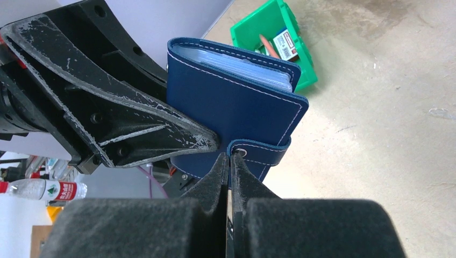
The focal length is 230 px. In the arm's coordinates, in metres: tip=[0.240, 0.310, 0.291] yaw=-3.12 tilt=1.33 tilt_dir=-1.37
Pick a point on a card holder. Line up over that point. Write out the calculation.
Card holder: at (252, 113)
Spot straight below the gripper: (336, 196)
Error right in the image ≈ 0.028 m, ignoring height (the point only appears left of the landing spot because of the viewpoint)
Error up in the image ≈ 0.015 m
Image right, in the arm's axes = (cos(yaw), sin(yaw)) = (cos(-3.12), sin(-3.12)) = (-1.000, -0.022)
Image up, in the arm's axes = (-sin(yaw), cos(yaw)) = (0.022, -1.000)
Move = error right · image right + error up · image up = 0.028 · (-1.000, -0.022) + 0.015 · (0.022, -1.000) = (-0.028, -0.016) m
New position = tip + move = (0.240, 0.310) + (-0.028, -0.016) = (0.212, 0.294) m
Length of the move = √((-0.028)² + (-0.016)²) = 0.032 m
Lined up already (within 0.02 m)? 0.032 ≥ 0.02, so no
